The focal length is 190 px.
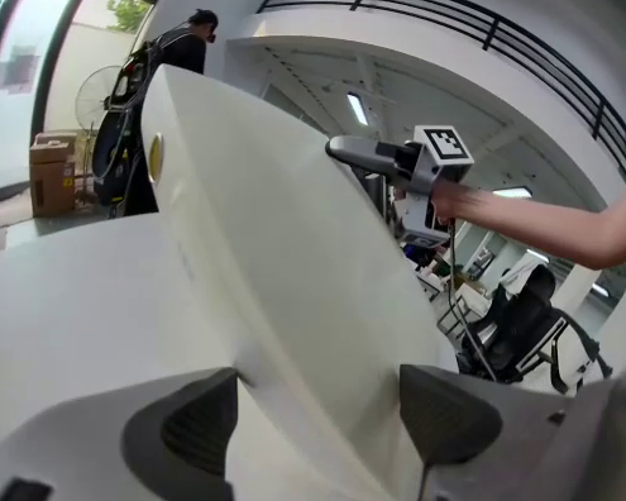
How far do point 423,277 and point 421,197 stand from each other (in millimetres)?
1847

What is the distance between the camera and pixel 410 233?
21.5 cm

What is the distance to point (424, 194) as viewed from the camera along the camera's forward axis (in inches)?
8.06

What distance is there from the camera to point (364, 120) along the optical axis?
3295 millimetres

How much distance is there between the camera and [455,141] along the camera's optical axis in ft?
0.646

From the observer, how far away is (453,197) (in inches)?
8.05

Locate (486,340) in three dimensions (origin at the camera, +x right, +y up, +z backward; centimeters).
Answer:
(117.1, -57.8, -90.7)

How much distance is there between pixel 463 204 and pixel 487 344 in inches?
54.15

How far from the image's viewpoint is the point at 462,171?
19.9 cm

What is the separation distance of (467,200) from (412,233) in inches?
3.42

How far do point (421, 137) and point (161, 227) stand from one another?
41.1cm

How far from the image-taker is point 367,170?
0.723 feet

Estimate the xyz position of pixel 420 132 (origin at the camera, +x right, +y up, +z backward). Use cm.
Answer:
(13.2, 15.3, -20.3)

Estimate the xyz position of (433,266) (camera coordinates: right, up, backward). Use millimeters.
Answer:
(1242, -141, -1758)

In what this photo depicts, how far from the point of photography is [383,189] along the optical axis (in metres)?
0.235

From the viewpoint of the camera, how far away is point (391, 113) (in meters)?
3.072
